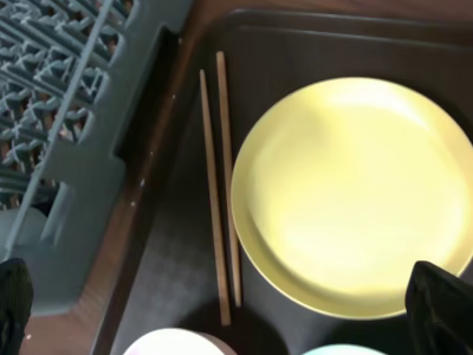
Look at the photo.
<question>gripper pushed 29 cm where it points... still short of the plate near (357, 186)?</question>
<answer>nope</answer>
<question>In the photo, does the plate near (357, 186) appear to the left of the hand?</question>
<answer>nope</answer>
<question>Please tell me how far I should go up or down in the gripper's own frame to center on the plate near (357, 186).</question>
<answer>8.3 cm down</answer>
